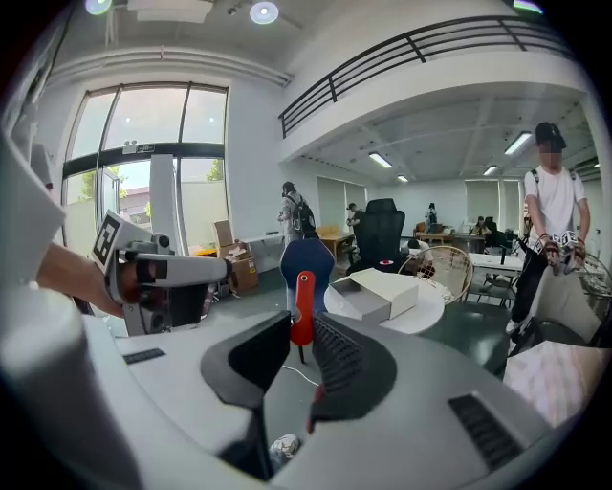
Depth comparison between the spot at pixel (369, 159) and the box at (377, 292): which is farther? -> the spot at pixel (369, 159)
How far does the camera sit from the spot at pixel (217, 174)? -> 8.4ft
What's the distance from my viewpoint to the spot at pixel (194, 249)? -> 8.0ft
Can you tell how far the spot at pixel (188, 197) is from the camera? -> 7.5ft
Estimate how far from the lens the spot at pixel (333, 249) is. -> 11.7ft
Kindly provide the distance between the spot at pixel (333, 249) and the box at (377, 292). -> 10.4ft
